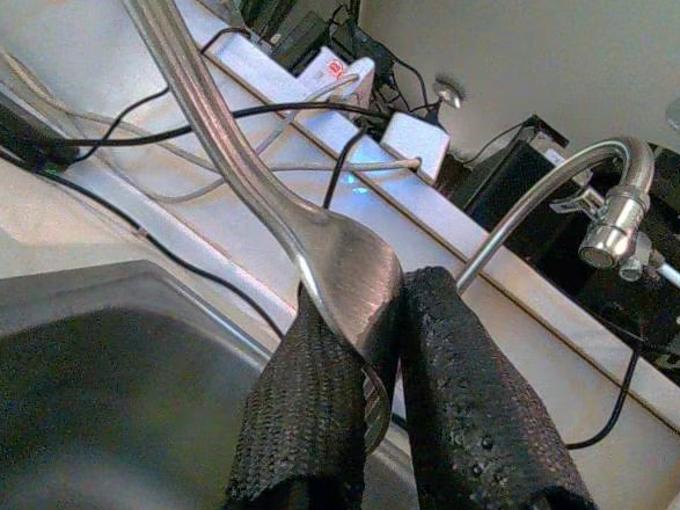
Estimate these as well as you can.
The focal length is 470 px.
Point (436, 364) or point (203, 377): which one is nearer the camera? point (436, 364)
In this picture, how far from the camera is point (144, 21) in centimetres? 7.7 centimeters
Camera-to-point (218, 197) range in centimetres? 50.8 centimeters
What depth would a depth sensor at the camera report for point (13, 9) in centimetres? 49.3 centimeters
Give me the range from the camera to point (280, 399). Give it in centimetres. 6.3 centimeters
